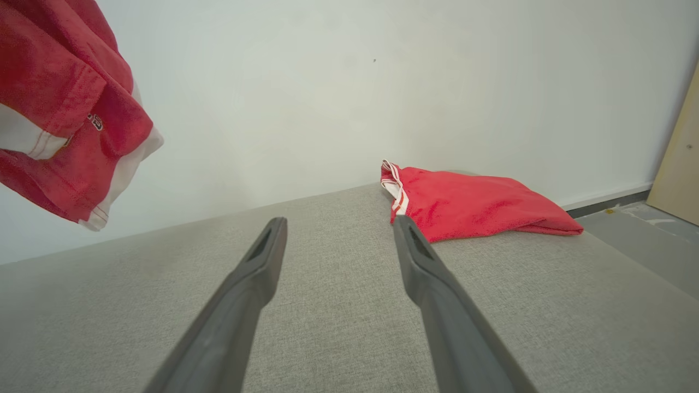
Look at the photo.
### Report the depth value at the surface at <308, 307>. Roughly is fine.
242mm

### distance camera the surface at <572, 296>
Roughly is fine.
222mm

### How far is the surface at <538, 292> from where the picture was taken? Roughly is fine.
231mm

